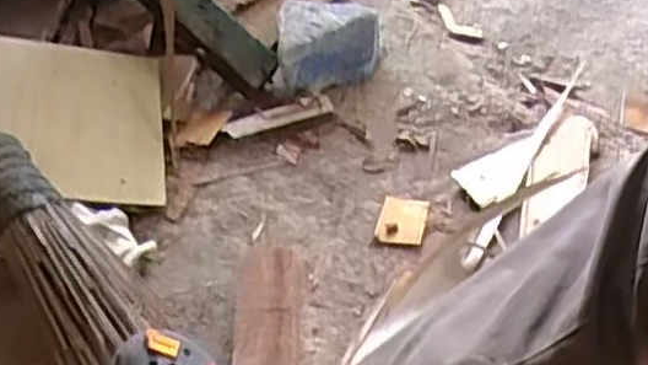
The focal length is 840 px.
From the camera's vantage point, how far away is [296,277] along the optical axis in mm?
908

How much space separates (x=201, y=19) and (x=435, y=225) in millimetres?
405

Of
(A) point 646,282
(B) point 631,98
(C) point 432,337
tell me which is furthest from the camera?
(B) point 631,98

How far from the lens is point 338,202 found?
1002 millimetres

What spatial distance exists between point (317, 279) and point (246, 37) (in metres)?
0.351

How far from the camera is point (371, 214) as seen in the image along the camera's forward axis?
97.5 cm

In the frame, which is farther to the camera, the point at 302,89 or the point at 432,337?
the point at 302,89

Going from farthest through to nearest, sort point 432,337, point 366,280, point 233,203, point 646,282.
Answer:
point 233,203, point 366,280, point 432,337, point 646,282

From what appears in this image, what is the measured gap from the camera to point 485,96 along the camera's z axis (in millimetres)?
1083

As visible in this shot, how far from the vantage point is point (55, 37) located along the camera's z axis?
1.130 metres

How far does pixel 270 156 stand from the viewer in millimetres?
1053

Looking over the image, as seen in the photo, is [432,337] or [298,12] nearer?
[432,337]

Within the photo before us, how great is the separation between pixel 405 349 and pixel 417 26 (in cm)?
68.2

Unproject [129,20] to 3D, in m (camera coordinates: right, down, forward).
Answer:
(-0.261, -0.220, 1.201)

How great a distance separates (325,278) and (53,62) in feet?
1.357

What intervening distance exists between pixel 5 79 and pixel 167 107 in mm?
186

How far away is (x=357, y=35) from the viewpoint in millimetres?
1125

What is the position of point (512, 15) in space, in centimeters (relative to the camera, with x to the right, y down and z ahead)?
(28.6, -25.4, 126.3)

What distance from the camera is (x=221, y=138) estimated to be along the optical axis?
1.078 meters

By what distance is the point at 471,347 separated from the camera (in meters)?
0.560

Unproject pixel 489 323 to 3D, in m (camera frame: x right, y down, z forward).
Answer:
(0.113, 0.097, 0.569)

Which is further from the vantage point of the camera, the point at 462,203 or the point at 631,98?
the point at 631,98

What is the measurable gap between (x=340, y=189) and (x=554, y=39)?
0.426m
